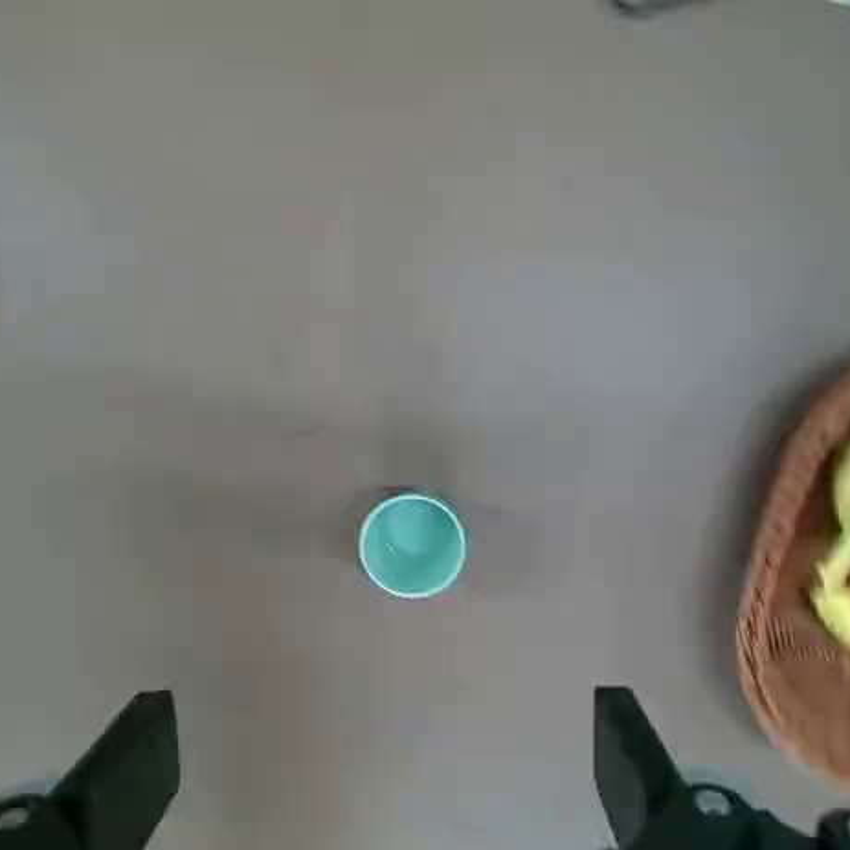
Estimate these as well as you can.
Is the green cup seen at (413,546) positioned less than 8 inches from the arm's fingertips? No.
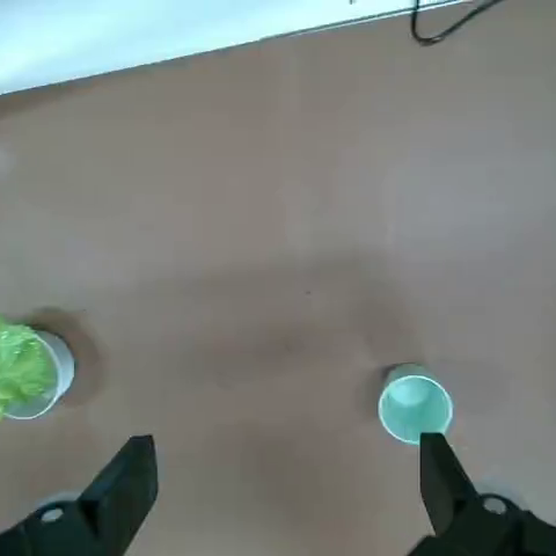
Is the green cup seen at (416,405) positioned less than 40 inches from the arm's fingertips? Yes.
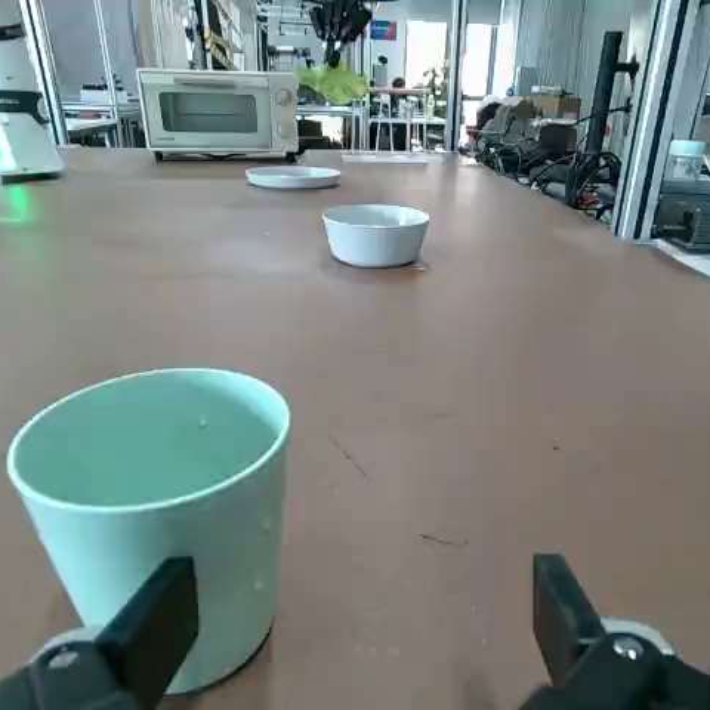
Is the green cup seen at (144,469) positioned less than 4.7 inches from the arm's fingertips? Yes.
